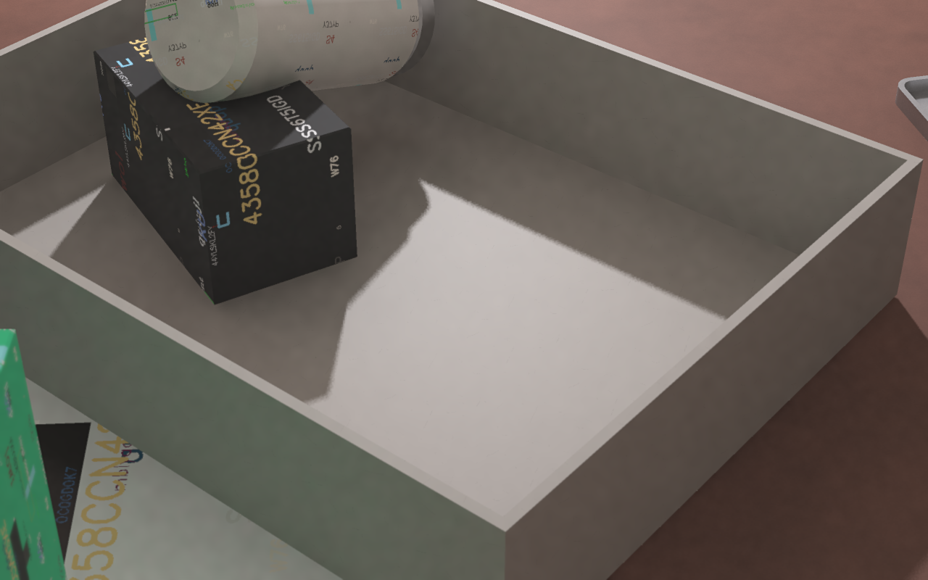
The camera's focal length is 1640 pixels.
How far is the box at pixel (230, 175) from where the picture was taken?
A) 0.730 metres
B) 0.385 metres
C) 0.203 metres
D) 0.107 metres

A)

If I'm looking through this camera, how far away is the spot at (241, 278)?
A) 0.433 metres
B) 0.764 metres

B)

Say how much deeper the spot at (902, 148) sits than the spot at (331, 185).
A) 0.120 metres
B) 0.197 metres

A)

What distance separates the spot at (875, 120) from the camera?
A) 0.556 metres
B) 0.907 metres
C) 0.341 metres
D) 1.478 metres

B)

depth of the spot at (781, 268)
A) 0.788 metres
B) 0.369 metres
C) 1.681 metres

A)

Would you say the spot at (610, 226) sits under 1 metre away from the camera?
A) No
B) Yes

B)

